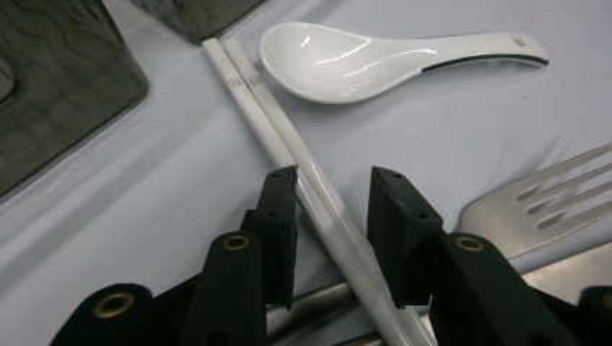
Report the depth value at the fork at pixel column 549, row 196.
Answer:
It's 12.0cm away.
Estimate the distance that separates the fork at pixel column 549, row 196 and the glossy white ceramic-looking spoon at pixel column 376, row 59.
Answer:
They're about 8.8cm apart.
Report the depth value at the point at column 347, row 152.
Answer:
The camera is 12.9cm from the point at column 347, row 152.
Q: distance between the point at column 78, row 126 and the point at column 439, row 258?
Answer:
~13.6cm
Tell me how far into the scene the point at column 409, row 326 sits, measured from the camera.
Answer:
About 8.2cm from the camera.
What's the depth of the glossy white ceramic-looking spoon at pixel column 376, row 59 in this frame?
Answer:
I'd estimate 13.8cm.
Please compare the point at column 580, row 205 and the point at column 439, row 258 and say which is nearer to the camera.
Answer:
The point at column 439, row 258 is nearer.
